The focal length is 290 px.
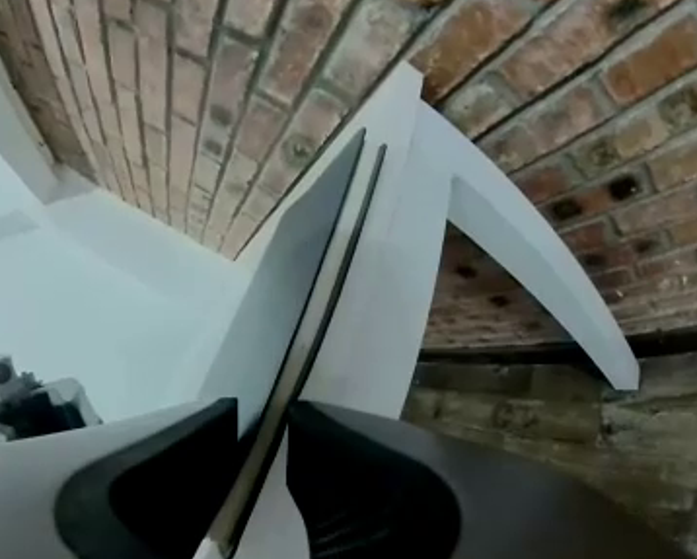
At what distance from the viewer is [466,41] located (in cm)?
20.5

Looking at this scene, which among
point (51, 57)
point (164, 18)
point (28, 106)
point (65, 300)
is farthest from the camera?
point (65, 300)

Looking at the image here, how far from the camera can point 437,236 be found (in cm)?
20.3

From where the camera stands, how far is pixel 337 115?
1.022 ft

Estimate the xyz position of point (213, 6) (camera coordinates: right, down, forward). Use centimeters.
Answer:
(-11.9, -27.8, 20.6)

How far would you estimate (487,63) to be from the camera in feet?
0.712

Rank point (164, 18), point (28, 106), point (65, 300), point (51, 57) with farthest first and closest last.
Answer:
1. point (65, 300)
2. point (28, 106)
3. point (51, 57)
4. point (164, 18)

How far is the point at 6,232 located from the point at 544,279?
1.359 metres

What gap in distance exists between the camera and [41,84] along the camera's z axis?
1.042 feet

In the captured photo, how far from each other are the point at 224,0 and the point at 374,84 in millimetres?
174

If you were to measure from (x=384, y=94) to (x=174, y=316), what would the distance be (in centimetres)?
85.3

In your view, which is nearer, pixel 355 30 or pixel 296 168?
pixel 355 30

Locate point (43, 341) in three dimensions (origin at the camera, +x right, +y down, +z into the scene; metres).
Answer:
(-0.935, 0.222, 0.606)

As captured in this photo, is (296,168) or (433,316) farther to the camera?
(433,316)

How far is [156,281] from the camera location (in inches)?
30.83

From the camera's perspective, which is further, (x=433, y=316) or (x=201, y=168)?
(x=433, y=316)

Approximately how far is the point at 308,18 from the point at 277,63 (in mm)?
65

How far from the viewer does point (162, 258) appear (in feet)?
2.602

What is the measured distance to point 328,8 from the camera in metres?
0.203

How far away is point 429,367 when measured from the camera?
1044 mm

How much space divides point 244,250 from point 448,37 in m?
0.650

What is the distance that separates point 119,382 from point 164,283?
0.356 m

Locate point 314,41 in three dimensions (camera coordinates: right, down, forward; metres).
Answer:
(-0.021, -0.228, 0.234)
